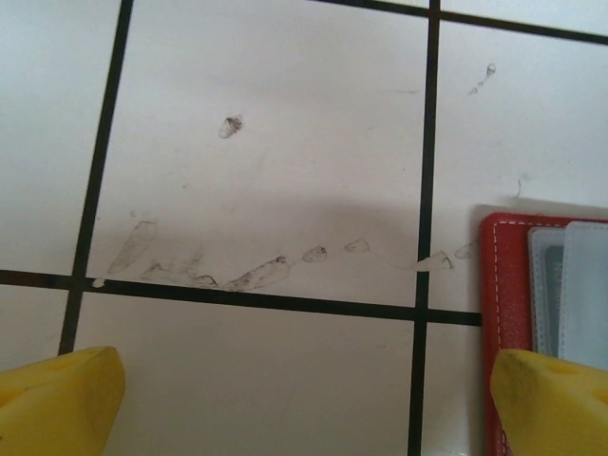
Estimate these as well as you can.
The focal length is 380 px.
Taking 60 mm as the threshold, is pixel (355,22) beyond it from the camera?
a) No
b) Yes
b) Yes
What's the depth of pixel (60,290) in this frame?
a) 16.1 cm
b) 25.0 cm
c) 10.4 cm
c) 10.4 cm
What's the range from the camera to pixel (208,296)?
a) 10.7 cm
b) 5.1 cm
a) 10.7 cm
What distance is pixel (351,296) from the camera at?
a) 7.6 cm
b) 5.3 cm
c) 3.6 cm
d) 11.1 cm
d) 11.1 cm
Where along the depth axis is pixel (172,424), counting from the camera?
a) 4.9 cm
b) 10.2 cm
b) 10.2 cm
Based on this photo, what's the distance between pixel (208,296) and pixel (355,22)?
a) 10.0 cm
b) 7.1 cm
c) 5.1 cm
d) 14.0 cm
a) 10.0 cm
